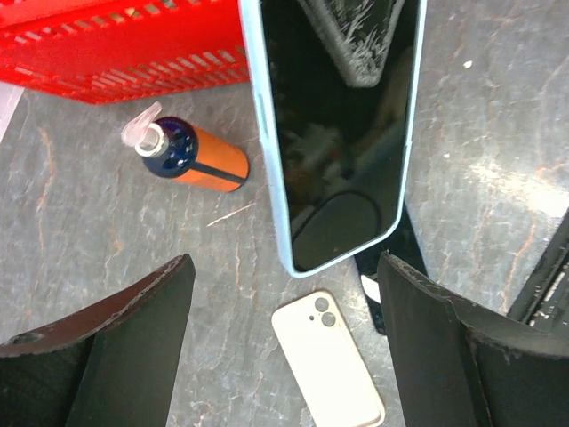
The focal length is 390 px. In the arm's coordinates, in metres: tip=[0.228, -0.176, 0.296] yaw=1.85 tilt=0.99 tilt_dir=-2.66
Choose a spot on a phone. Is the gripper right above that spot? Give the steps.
Phone: at (338, 389)
Where the gripper would land: (318, 257)
Offset right in the image ≈ -0.034 m, after correcting for the viewing angle (in raw pixels, the point is right of the landing spot)
Offset up in the image ≈ -0.151 m
Image right, in the arm's axes = (cos(yaw), sin(yaw)) = (cos(1.85), sin(1.85)) = (-0.276, 0.961)
Image up, in the arm's axes = (-sin(yaw), cos(yaw)) = (-0.961, -0.276)
Move = offset right × image right + offset up × image up = -0.034 × (-0.276, 0.961) + (-0.151) × (-0.961, -0.276) = (0.154, 0.009) m
New position = tip + move = (0.228, -0.176) + (0.154, 0.009) = (0.382, -0.167) m
Length of the move = √(0.154² + 0.009²) = 0.154 m
Lined up (within 0.02 m)? 0.154 ≥ 0.02, so no
